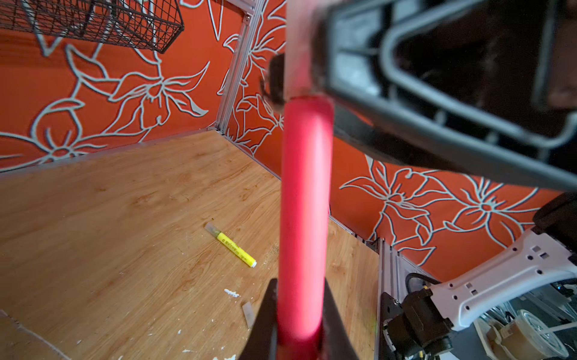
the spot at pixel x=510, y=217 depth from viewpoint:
556 mm.
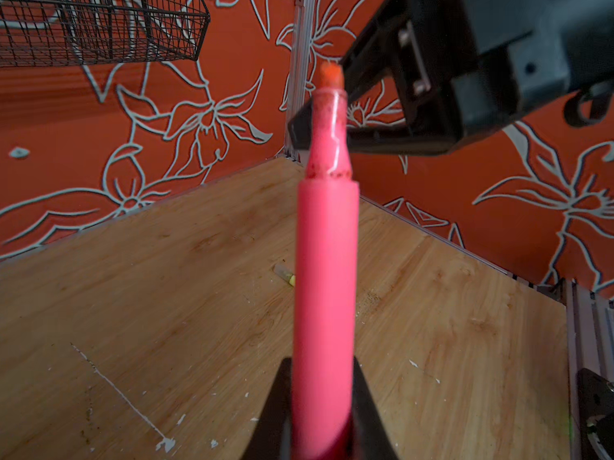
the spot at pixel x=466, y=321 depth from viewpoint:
440 mm.
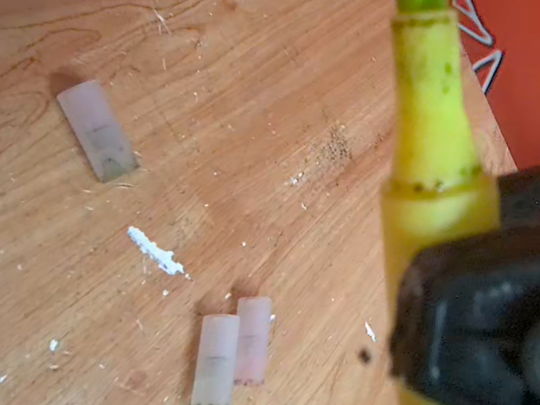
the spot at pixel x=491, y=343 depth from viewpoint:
59 mm.
